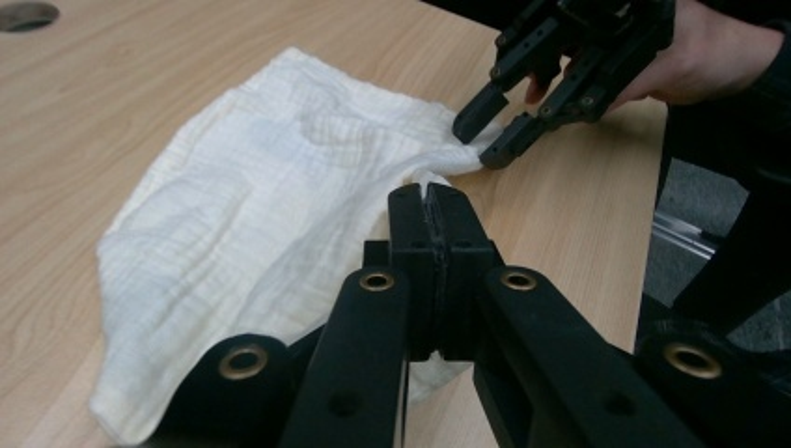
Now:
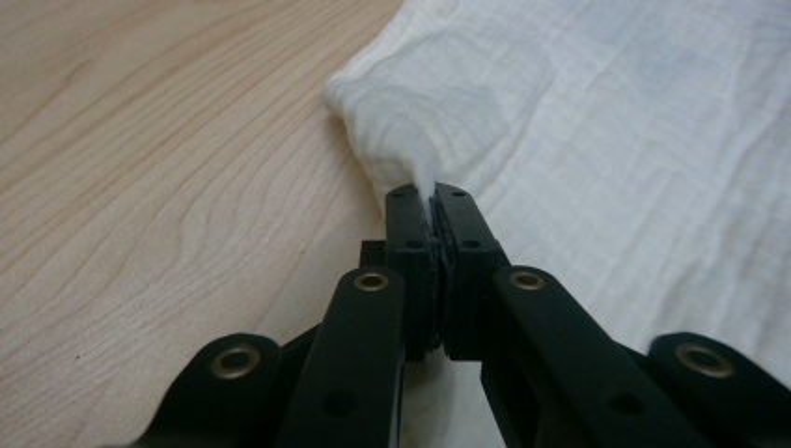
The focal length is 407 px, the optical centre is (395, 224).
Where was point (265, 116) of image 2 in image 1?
[59, 260]
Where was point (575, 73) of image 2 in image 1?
[264, 185]
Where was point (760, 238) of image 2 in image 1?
hidden
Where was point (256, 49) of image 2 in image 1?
[51, 220]
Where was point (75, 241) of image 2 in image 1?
out of view
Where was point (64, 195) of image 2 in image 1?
out of view
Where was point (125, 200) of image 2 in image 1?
out of view
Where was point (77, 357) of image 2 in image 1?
out of view
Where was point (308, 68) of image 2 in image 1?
[88, 223]
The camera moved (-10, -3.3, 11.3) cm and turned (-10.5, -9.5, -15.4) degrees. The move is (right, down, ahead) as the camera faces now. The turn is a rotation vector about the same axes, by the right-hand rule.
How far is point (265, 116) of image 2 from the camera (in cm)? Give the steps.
Same point in image 1: (59, 260)
Lens distortion: small
With the camera's turn undone = (59, 260) rotated by (10.5, 9.5, 15.4) degrees = (166, 112)
Disparity in x = 166 - 265 = -99 px
Pixels from centre = 166 - 395 = -229 px
Depth = (focal length * move right - pixels from centre * move ahead) / disparity = (407 * (-10) - (-229) * 11.3) / (-99) = (-4070 - (-2587.7)) / (-99) = -1482.3 / (-99) = 15.0 cm
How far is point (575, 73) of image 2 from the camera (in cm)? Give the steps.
Same point in image 1: (264, 185)
Lens distortion: small
With the camera's turn undone = (264, 185) rotated by (10.5, 9.5, 15.4) degrees = (356, 86)
Disparity in x = 356 - 575 = -219 px
Pixels from centre = 356 - 395 = -39 px
Depth = (focal length * move right - pixels from centre * move ahead) / disparity = (407 * (-10) - (-39) * 11.3) / (-219) = (-4070 - (-440.7)) / (-219) = -3629.3 / (-219) = 16.6 cm
